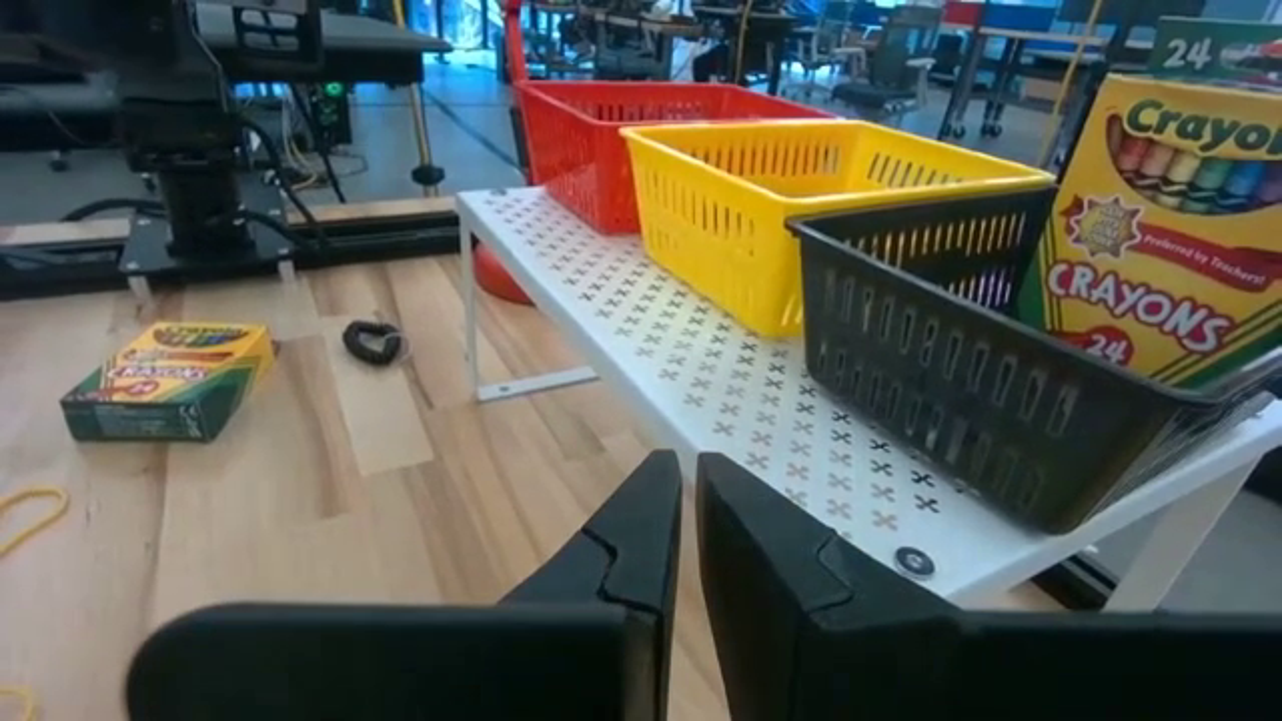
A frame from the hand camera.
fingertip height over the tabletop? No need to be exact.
0.18 meters
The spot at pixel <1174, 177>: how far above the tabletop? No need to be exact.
0.21 meters
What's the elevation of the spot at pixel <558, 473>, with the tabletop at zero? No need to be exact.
0.00 meters
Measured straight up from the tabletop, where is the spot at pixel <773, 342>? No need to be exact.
0.14 meters
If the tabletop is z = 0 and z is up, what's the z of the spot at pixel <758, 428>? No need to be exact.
0.14 meters
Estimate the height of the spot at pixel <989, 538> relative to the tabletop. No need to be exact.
0.14 meters
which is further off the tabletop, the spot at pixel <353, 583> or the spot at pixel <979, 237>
the spot at pixel <979, 237>
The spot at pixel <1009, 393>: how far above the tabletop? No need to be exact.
0.18 meters
